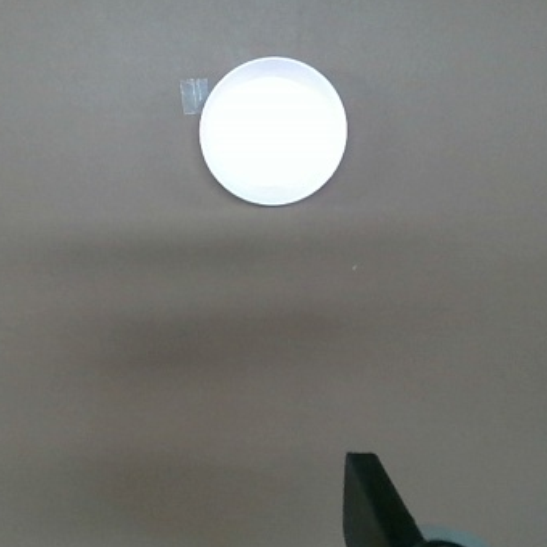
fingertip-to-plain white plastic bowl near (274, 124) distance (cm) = 41.4
